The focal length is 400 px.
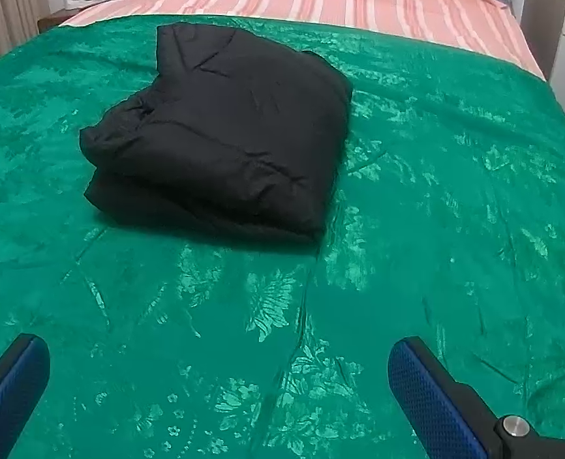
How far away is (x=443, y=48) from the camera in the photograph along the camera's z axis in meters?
1.009

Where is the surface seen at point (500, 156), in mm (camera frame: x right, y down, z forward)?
(359, -114, 578)

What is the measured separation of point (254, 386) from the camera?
296mm

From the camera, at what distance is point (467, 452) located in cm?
7.3

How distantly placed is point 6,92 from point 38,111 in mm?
187

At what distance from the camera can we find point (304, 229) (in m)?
0.388

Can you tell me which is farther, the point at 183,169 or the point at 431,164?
the point at 431,164

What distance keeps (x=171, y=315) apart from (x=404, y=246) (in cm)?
24.6

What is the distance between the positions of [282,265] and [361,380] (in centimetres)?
13.8

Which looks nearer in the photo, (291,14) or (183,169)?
(183,169)

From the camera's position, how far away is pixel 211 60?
443 mm

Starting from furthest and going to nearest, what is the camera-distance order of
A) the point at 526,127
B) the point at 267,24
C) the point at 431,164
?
the point at 267,24 → the point at 526,127 → the point at 431,164

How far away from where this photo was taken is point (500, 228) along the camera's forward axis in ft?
1.463

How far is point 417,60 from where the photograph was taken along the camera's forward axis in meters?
0.895

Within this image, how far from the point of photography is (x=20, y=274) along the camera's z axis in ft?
1.217

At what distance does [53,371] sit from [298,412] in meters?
0.208

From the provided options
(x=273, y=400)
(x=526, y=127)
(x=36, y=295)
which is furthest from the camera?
(x=526, y=127)

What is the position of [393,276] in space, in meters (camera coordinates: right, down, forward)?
(0.109, 0.045, 0.383)

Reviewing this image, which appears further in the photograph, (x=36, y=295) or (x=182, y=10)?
(x=182, y=10)

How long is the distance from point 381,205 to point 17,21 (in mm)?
2333

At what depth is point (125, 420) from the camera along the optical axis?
0.265 metres

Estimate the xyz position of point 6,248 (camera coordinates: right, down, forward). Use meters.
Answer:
(-0.327, 0.025, 0.399)

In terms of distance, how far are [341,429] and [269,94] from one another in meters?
0.343
